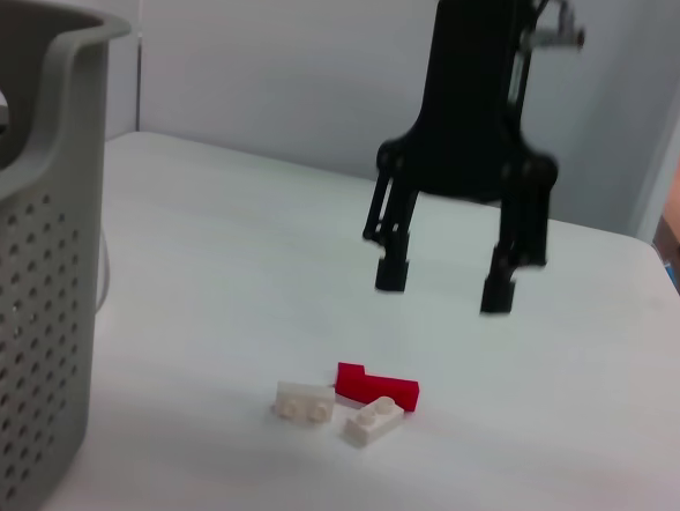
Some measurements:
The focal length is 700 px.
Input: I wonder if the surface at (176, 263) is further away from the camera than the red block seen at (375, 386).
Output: Yes.
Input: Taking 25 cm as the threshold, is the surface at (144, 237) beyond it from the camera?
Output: Yes.
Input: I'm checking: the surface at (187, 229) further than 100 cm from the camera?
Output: No.
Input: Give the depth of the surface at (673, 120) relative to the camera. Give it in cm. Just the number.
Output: 79.0
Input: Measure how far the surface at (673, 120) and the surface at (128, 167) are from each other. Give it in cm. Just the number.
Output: 58.7
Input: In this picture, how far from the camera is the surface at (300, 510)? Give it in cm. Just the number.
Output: 31.8
